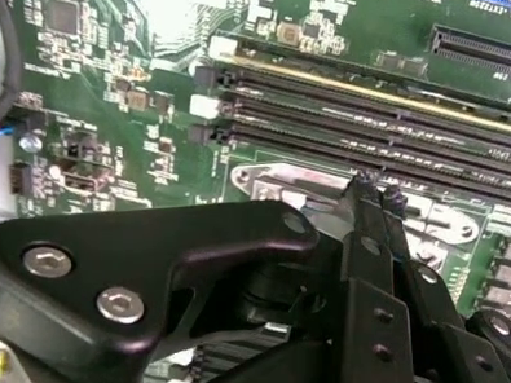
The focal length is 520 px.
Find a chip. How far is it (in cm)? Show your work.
Location: (61, 10)
Opposite edges: (44, 16), (78, 16)
Apparent span = 78 − 44 = 34 px
Real span ≈ 1.3 cm
Depth = focal length × real span / apparent span = 520 × 1.3 / 34 = 19.9 cm
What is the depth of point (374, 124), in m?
0.192
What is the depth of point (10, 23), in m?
0.181
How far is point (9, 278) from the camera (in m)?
0.067
